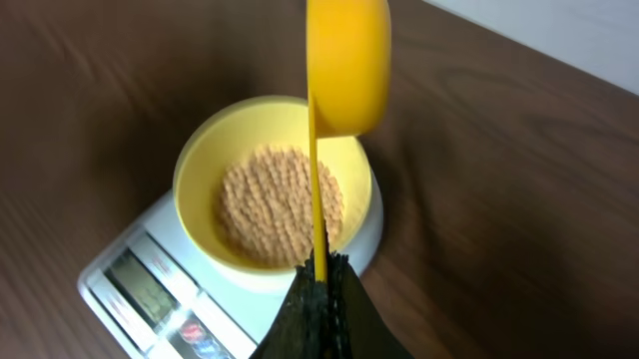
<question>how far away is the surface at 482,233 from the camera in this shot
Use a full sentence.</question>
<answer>The z-distance from the camera to the surface at 482,233 is 27.0 cm.</answer>
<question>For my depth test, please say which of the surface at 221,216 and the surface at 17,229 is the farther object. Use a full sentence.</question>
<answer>Of the surface at 221,216 and the surface at 17,229, the one sitting further away is the surface at 17,229.</answer>
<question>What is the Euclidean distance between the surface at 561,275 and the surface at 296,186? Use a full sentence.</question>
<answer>The distance of the surface at 561,275 from the surface at 296,186 is about 22.1 cm.</answer>
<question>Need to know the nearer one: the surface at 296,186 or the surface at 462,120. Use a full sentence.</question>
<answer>Of the surface at 296,186 and the surface at 462,120, nearest the camera position is the surface at 296,186.</answer>
